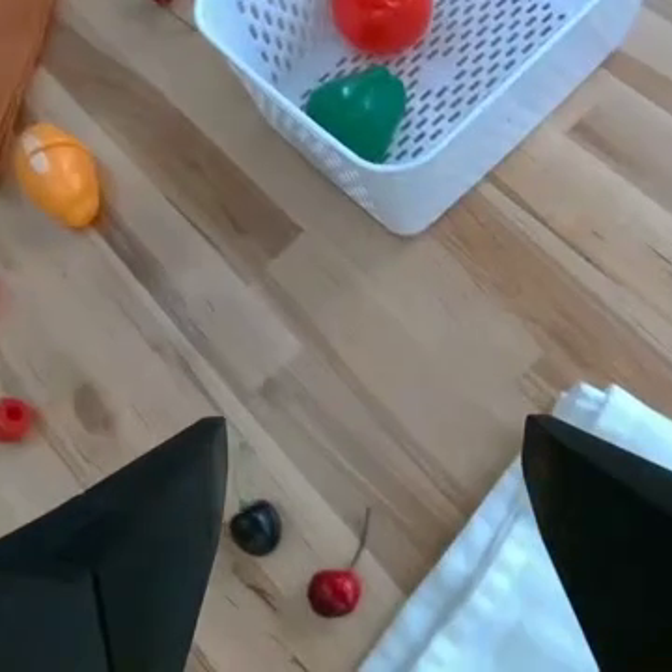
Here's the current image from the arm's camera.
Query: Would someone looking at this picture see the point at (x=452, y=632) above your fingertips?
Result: No.
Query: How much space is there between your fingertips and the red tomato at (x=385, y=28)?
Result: About 27.8 centimeters from the red tomato at (x=385, y=28).
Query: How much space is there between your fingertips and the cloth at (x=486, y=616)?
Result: About 18.6 centimeters from the cloth at (x=486, y=616).
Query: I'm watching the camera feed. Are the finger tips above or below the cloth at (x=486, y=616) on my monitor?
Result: In the photo, the finger tips are above the cloth at (x=486, y=616).
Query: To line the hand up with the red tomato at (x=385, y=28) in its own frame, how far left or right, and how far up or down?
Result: You'd move 2.0 centimeters right and 9.6 centimeters up.
